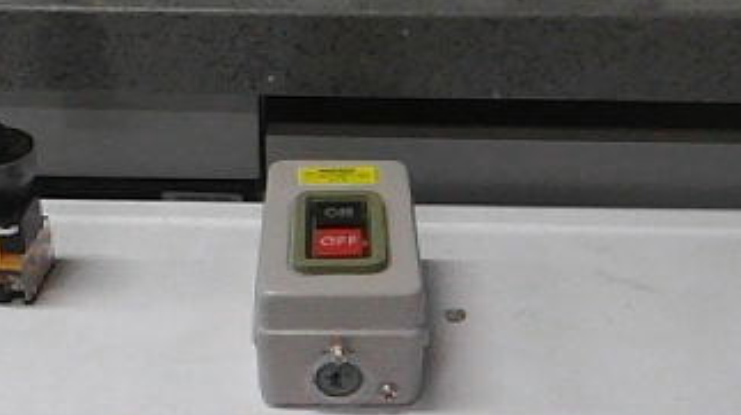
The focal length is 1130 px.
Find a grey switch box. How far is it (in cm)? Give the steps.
Position in the image: (340, 285)
Edge pixels: (255, 284), (425, 284)
Size in the image = 425 - 255 = 170 px
Real size ~ 5.7 cm
Depth = focal length * real size / size in the image = 1130 * 5.7 / 170 = 37.9 cm
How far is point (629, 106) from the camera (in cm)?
50.2
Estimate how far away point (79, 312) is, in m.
0.451
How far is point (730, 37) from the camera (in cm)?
46.8
